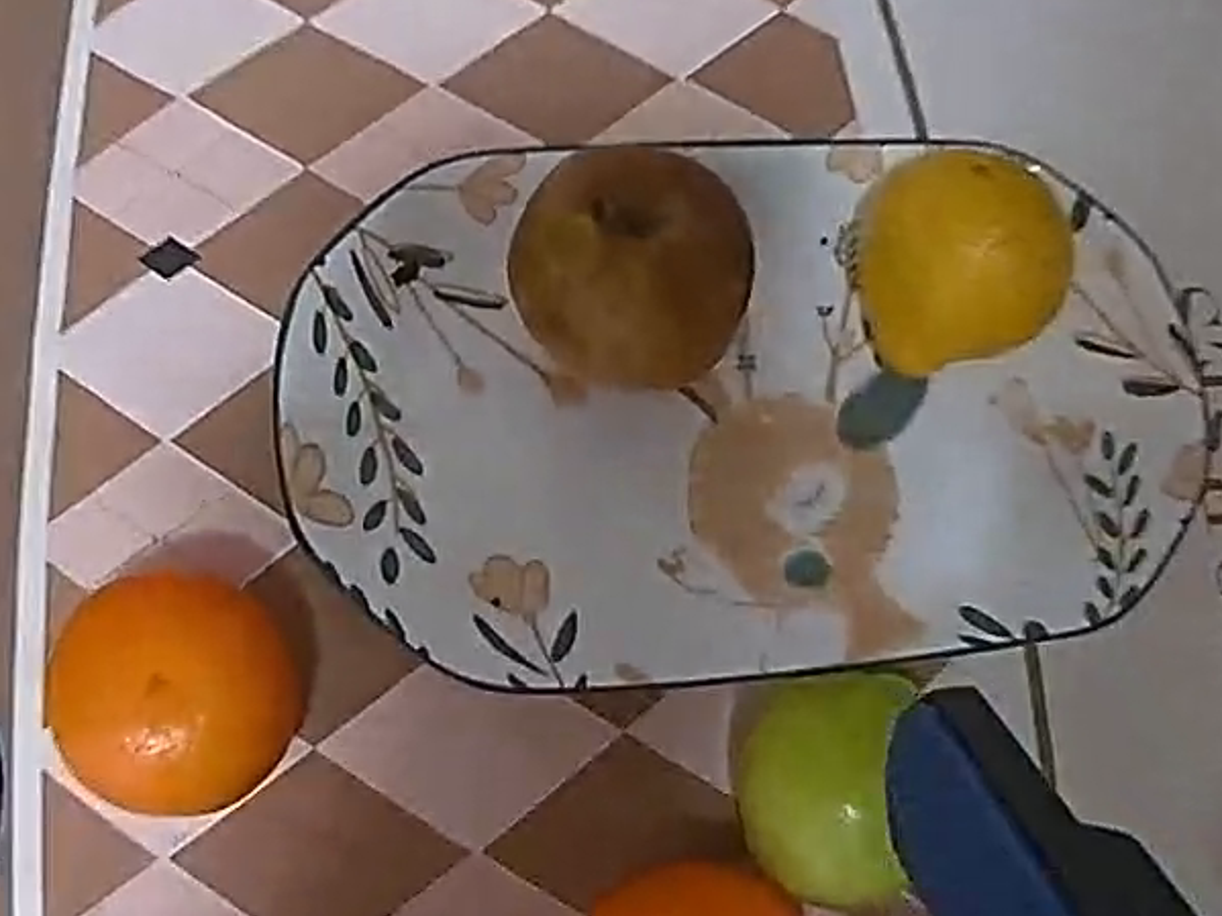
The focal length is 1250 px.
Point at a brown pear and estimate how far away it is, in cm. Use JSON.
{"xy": [629, 268], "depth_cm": 31.4}
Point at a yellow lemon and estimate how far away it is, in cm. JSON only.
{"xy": [965, 258], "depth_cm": 31.7}
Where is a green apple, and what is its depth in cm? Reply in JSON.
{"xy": [808, 784], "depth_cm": 27.8}
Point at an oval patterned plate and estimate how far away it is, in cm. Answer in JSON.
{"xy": [1023, 519], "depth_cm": 34.2}
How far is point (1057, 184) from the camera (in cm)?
36.6
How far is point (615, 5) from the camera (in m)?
0.43
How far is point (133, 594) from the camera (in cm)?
30.1
